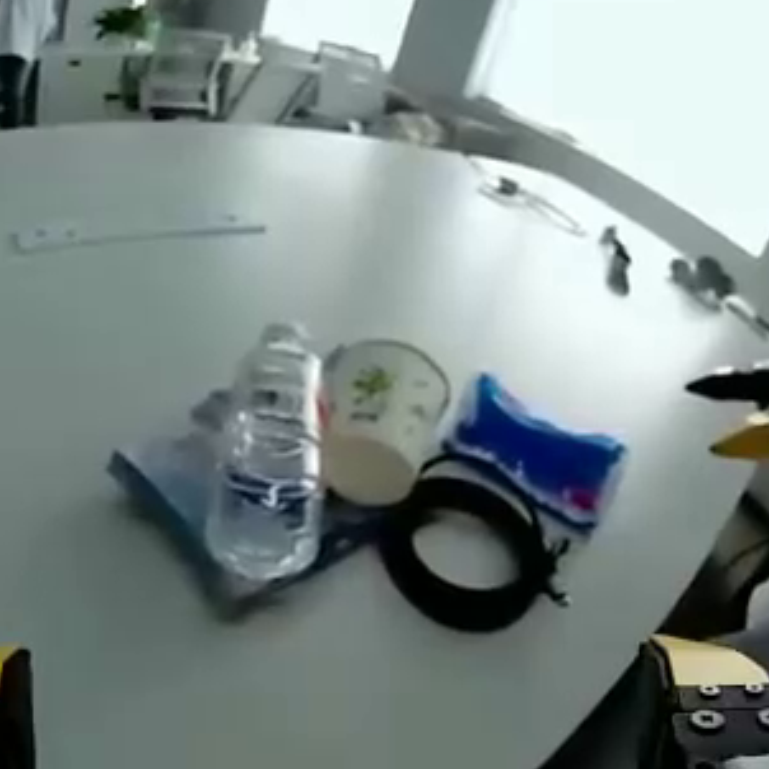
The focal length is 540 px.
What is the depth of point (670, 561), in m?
0.348
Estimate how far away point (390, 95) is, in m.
2.343
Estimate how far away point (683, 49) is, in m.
1.501
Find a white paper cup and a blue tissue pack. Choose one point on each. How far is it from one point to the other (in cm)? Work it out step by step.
White paper cup: pixel (383, 383), depth ≈ 30.3 cm
Blue tissue pack: pixel (564, 469), depth ≈ 37.0 cm
Gap across the image ≈ 15.5 cm
Depth gap = 37.0 - 30.3 = 6.7 cm
Total distance = √(gap across the image² + depth gap²) = √(15.5² + 6.7²) = 16.9 cm
